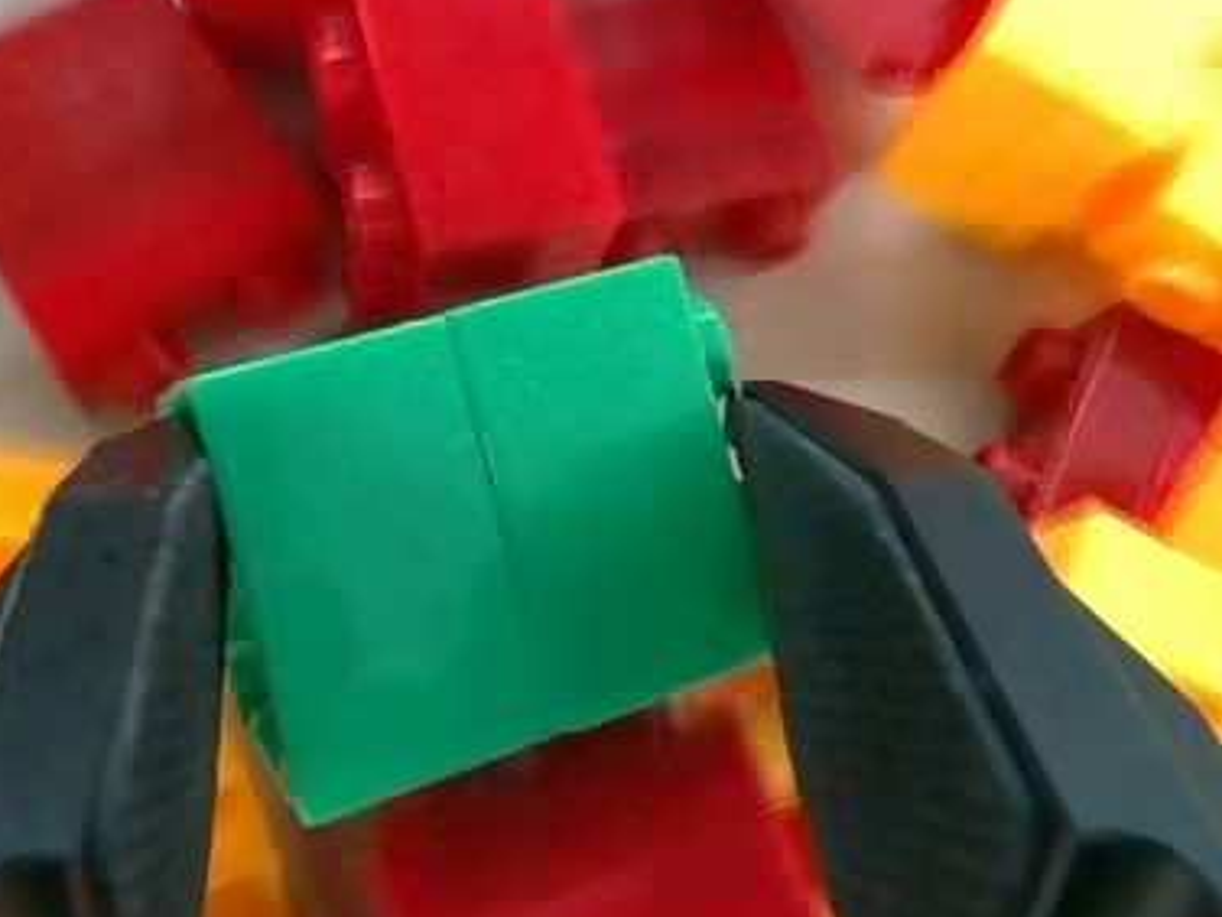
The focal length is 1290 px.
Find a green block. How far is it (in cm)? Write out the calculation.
Position in the image: (472, 525)
Edge pixels: (233, 606), (740, 474)
Apparent size = √((740 − 233)² + (606 − 474)²) = 524 px
Physical size ≈ 3.8 cm
Distance = focal length × physical size ÷ apparent size = 1290 × 3.8 ÷ 524 = 9.4 cm
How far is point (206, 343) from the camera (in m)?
0.126
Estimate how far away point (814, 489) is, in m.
0.082
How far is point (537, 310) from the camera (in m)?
0.095
